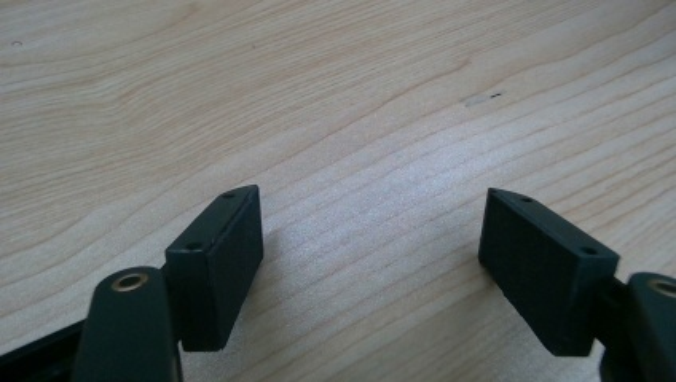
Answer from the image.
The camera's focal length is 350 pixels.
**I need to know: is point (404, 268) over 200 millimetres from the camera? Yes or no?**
No

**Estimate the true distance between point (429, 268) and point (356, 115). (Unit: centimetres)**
6.4 centimetres

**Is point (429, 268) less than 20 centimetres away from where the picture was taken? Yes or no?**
Yes

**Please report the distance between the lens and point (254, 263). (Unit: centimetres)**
9.1 centimetres

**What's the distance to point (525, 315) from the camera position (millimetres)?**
76 millimetres

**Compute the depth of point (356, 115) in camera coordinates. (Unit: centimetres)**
13.5 centimetres

